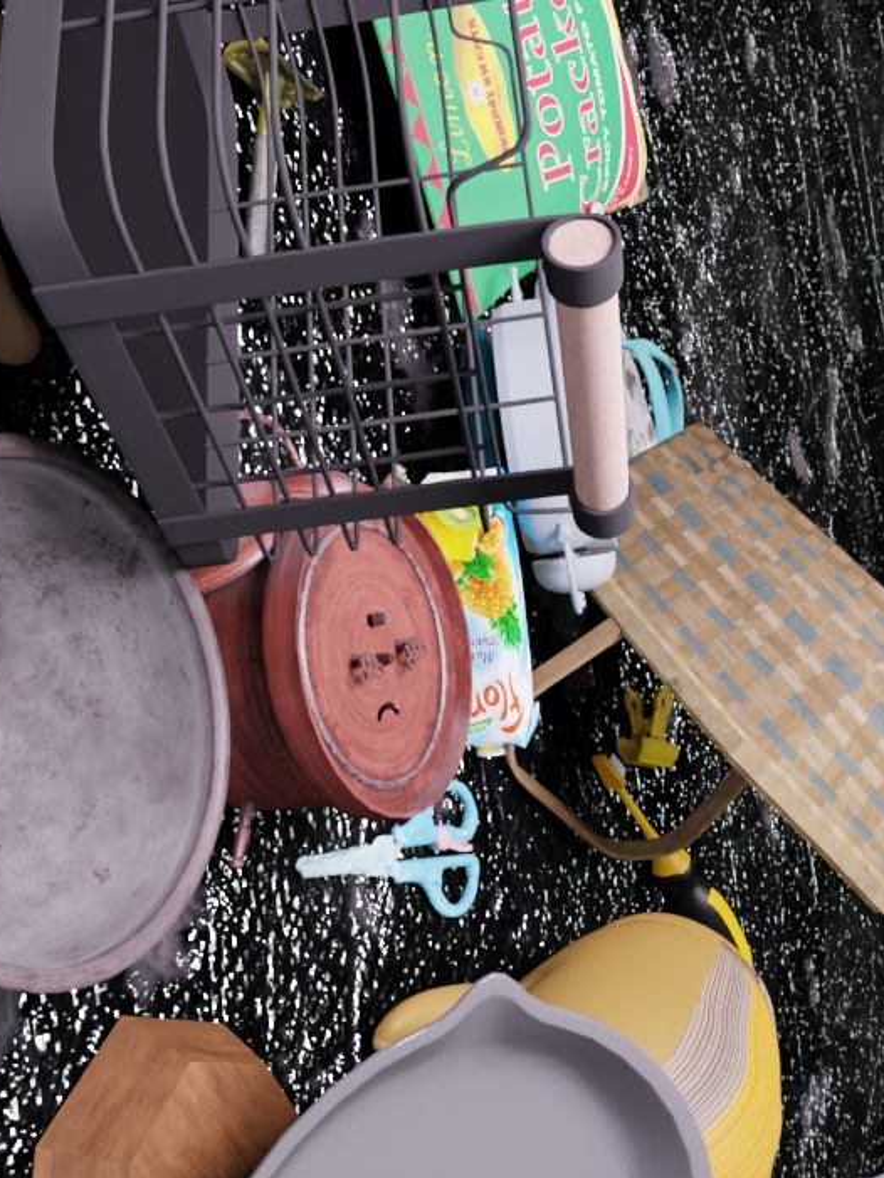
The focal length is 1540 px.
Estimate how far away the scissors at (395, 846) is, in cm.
65.0
